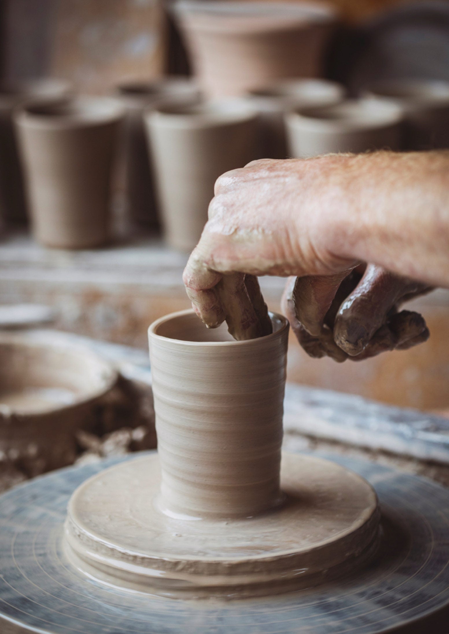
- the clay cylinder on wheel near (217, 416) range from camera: 70.7 cm.
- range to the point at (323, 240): 62.8 cm.
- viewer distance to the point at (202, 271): 67.5 cm.
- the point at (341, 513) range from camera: 72.4 cm.
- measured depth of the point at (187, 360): 70.2 cm.
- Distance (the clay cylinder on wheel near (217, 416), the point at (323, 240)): 14.3 cm.
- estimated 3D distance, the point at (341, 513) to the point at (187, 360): 13.9 cm.
